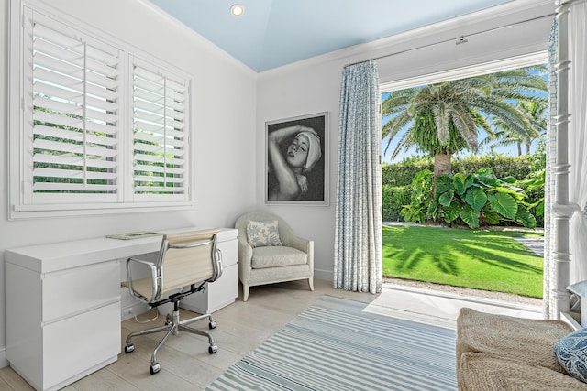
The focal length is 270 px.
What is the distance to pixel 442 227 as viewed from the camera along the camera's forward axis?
4855 millimetres

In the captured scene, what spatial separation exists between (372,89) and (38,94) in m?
3.05

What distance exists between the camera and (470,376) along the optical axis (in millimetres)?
959

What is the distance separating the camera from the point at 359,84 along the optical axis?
327cm

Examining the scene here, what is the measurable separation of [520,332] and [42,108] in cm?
321

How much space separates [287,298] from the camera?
302 centimetres

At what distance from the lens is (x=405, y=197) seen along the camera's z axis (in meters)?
5.09

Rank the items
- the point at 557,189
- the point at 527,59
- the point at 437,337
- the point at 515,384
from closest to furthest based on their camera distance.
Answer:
the point at 515,384 → the point at 557,189 → the point at 437,337 → the point at 527,59

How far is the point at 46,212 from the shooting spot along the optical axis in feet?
6.44

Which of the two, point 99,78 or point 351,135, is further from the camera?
point 351,135

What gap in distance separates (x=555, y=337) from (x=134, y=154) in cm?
316

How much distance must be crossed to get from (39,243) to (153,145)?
1231mm

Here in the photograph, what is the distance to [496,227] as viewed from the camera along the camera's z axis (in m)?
4.44

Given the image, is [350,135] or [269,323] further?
[350,135]

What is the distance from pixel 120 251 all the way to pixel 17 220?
702 millimetres

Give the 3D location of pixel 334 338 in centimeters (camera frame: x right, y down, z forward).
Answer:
(32, 113, 216)

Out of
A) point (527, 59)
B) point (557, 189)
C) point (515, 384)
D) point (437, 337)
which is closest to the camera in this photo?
point (515, 384)

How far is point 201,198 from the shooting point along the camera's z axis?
3240mm

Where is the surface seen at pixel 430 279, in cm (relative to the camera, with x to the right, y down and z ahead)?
(193, 119, 383)

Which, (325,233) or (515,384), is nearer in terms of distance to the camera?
(515,384)

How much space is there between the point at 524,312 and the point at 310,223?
240 centimetres

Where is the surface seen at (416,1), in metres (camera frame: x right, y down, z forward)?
(1.24, -1.96, 2.74)

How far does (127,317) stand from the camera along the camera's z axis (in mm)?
2508
